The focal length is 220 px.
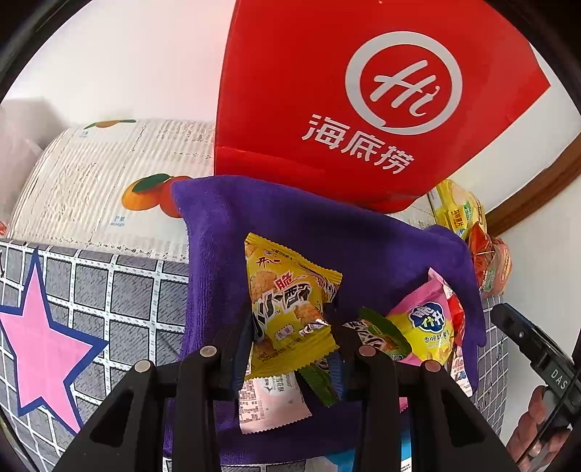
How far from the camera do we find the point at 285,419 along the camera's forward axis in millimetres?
130

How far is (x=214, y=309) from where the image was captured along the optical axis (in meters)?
0.14

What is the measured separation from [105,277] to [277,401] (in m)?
0.16

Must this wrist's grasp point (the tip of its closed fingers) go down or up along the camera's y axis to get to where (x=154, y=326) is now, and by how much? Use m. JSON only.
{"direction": "down", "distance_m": 0.021}

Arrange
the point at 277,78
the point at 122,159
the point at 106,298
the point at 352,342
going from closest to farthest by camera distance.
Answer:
the point at 352,342
the point at 277,78
the point at 106,298
the point at 122,159

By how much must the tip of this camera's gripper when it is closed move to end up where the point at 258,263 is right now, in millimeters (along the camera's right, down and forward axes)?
(-15, -29, -9)

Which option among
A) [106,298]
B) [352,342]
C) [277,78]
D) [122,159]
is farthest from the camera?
[122,159]

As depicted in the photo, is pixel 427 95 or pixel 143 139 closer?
pixel 427 95

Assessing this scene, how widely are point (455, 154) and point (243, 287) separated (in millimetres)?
214

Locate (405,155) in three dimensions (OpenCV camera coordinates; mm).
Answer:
(99, -81, 157)

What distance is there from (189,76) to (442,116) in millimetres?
251

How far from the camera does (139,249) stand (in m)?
0.16

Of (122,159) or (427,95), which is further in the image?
(122,159)

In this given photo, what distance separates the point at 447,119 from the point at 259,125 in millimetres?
143

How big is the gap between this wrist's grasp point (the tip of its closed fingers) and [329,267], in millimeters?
78

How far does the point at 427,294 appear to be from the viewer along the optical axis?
0.599 ft

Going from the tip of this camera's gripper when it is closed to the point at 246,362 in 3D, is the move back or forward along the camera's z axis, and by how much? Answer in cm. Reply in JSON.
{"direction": "back", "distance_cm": 4.4}

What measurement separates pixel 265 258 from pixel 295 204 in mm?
76

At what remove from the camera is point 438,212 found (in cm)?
29.9

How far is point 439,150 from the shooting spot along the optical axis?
0.468ft

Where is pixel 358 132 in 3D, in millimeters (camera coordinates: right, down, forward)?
(53, -89, 143)

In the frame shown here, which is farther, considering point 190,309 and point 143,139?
point 143,139

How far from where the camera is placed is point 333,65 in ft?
0.31

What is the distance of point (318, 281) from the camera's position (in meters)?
0.11

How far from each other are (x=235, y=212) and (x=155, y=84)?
20.4 centimetres

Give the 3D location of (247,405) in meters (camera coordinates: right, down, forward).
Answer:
(-0.028, 0.107, 0.128)

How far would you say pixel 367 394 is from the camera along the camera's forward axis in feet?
0.18
